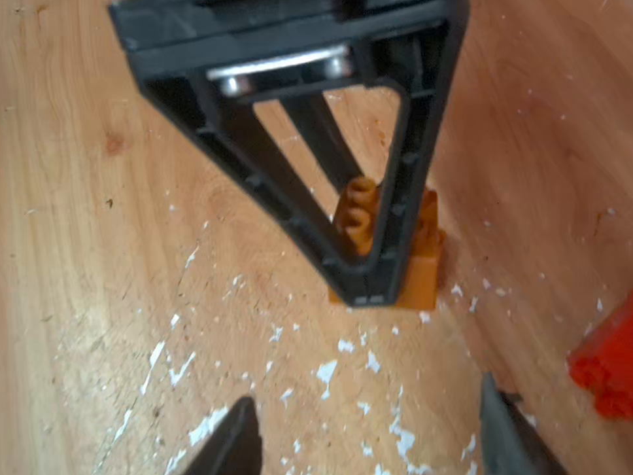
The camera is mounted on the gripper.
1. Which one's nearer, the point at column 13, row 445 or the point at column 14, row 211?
The point at column 13, row 445.
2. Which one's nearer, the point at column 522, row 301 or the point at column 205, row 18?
The point at column 205, row 18.
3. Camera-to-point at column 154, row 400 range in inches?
Somewhere near 9.5 inches.
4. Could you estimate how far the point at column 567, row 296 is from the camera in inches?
9.2 inches or so.
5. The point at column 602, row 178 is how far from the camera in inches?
9.9 inches from the camera.
